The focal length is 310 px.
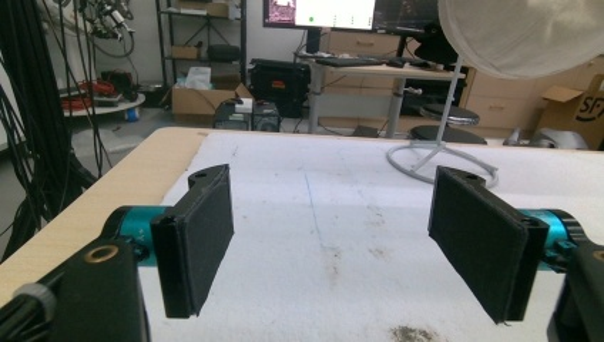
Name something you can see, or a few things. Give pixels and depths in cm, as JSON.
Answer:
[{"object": "hat", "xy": [526, 36], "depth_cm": 24.5}]

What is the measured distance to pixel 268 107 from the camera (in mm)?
1832

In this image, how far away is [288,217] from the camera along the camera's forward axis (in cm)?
26.9

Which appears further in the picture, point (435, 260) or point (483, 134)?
point (483, 134)

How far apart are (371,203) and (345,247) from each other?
0.264ft

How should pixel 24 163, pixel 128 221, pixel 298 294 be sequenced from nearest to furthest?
pixel 128 221 → pixel 298 294 → pixel 24 163

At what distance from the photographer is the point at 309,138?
1.529 ft

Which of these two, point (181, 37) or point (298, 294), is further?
point (181, 37)

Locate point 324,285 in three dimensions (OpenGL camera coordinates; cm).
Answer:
(1.4, -7.4, -20.0)

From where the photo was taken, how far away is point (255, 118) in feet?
5.581

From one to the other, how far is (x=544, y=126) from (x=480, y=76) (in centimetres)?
73.5

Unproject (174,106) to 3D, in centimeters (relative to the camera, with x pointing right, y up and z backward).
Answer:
(-98.6, 50.0, -238.3)

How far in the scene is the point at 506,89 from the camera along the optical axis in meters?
2.695

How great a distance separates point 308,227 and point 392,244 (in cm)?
6.9

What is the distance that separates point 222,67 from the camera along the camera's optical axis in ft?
9.227

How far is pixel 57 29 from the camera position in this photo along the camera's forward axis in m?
2.005

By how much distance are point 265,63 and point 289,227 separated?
269.3 centimetres

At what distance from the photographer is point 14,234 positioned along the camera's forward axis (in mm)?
895
